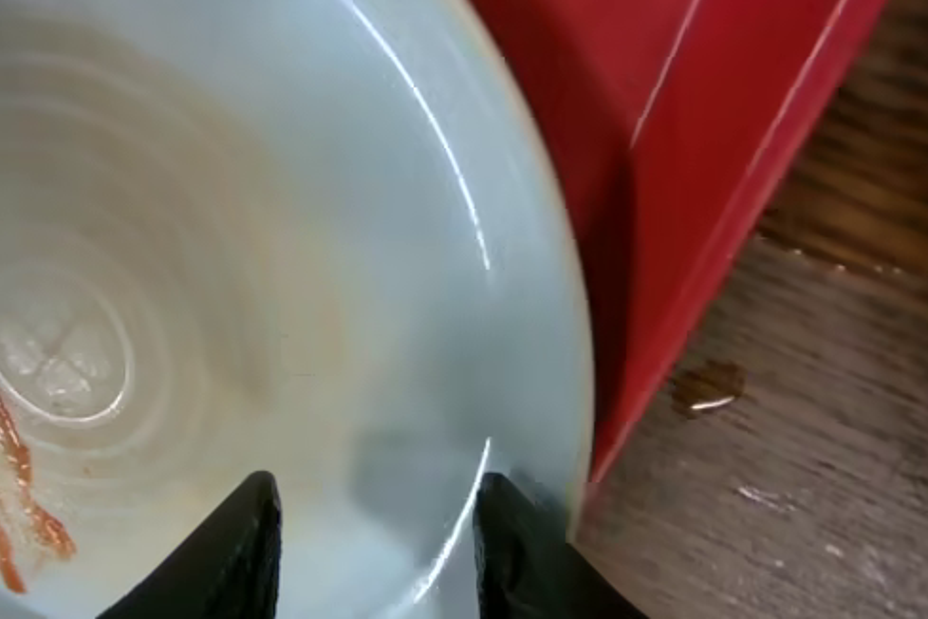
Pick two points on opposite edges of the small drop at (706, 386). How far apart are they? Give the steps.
Actual size ≈ 1.1 cm
Endpoints: (672, 399), (745, 373)
Size in the image = √((745 − 672)² + (399 − 373)²) = 77 px
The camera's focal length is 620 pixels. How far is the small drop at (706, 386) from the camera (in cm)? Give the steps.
Distance = focal length × actual size ÷ size in the image = 620 × 1.1 ÷ 77 = 8.9 cm
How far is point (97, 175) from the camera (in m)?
0.102
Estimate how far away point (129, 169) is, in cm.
10.0
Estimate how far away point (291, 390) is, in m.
0.105
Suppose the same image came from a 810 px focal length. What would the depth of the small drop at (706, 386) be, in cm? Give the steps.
Distance = focal length × actual size ÷ size in the image = 810 × 1.1 ÷ 77 = 11.6 cm
